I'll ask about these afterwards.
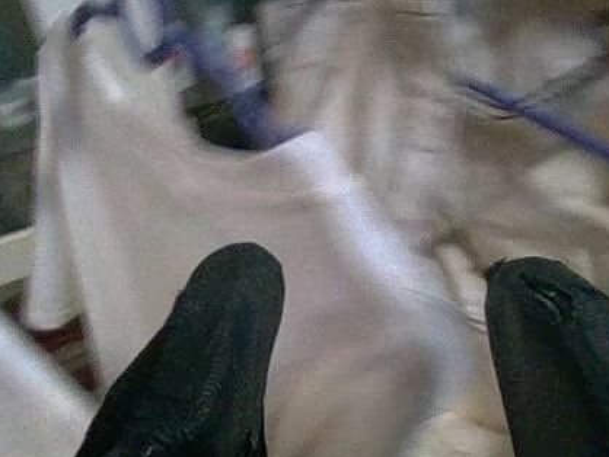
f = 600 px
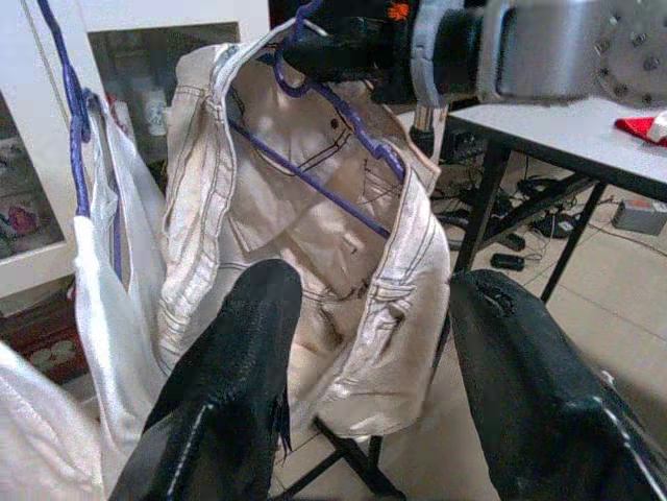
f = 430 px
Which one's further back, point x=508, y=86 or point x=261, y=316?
point x=508, y=86
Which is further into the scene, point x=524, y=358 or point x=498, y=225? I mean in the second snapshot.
point x=498, y=225
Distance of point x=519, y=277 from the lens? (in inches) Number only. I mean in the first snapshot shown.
3.4
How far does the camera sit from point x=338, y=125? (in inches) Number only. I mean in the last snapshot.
12.3
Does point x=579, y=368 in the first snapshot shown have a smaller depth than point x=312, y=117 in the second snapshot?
yes
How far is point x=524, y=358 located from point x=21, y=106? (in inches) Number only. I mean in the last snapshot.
28.5
